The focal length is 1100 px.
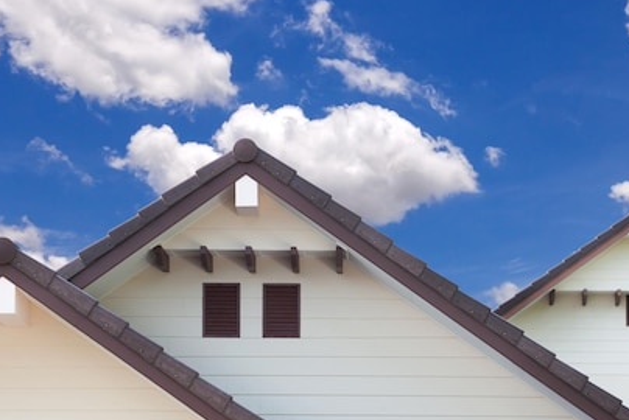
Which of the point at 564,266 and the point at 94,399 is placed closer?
the point at 94,399

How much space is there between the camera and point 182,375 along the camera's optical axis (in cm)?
955

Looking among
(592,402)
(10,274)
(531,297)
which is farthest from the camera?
(531,297)

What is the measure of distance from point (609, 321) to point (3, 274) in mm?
14754

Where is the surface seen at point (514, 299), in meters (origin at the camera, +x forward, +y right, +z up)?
(20.63, 3.76, -1.68)

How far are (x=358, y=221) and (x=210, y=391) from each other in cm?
319

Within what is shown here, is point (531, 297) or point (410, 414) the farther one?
point (531, 297)

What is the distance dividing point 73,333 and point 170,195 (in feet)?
8.57

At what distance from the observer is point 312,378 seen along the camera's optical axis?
13138mm

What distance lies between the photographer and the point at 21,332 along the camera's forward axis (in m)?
10.2

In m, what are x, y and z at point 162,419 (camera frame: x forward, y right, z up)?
(10.09, -1.39, -1.92)

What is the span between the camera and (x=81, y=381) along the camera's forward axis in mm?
10162

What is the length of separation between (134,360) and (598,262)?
44.9ft

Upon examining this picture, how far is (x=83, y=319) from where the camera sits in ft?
31.4

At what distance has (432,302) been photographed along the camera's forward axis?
39.4ft

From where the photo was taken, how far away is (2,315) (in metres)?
9.72

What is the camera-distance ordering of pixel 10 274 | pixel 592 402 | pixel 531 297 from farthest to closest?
1. pixel 531 297
2. pixel 592 402
3. pixel 10 274

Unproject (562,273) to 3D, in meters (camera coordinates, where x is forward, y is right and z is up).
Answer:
(20.74, 4.69, -1.19)

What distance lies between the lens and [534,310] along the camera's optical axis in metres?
21.6

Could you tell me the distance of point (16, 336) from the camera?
10211 millimetres

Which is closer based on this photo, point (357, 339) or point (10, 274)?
point (10, 274)

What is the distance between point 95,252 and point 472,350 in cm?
450

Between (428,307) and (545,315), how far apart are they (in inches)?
377
